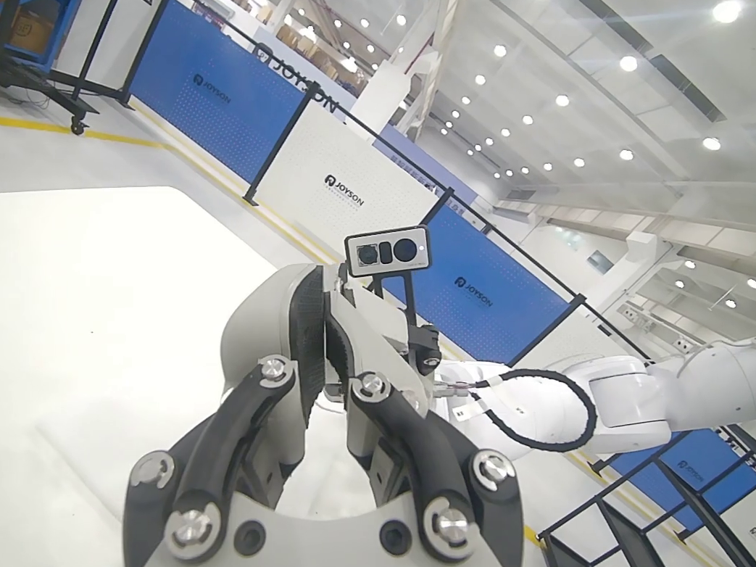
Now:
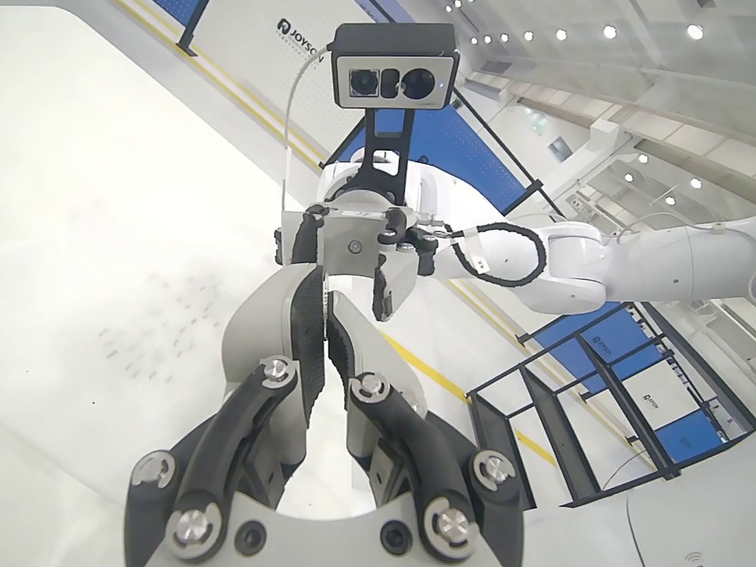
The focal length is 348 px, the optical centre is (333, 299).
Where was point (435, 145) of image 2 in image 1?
[471, 267]
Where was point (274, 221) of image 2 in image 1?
hidden
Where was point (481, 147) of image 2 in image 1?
[516, 266]
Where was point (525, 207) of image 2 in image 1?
[572, 321]
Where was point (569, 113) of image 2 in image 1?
[601, 228]
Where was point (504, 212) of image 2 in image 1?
[551, 327]
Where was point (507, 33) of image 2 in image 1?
[527, 166]
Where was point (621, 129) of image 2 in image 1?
[659, 239]
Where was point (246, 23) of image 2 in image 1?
[299, 179]
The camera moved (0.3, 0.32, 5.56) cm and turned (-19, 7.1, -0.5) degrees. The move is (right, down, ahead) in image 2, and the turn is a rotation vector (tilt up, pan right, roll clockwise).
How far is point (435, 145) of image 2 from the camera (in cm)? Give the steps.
In image 1: (471, 267)
Lens distortion: small
With the camera's turn undone = (471, 267) rotated by (19, -7.1, 0.5) degrees = (433, 147)
Shift in x = 433 − 435 = -2 px, too small to triangulate
Estimated depth ≈ 288.3 cm
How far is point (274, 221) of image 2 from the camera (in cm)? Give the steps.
In image 1: hidden, so can't triangulate
Estimated depth ≈ 53.3 cm
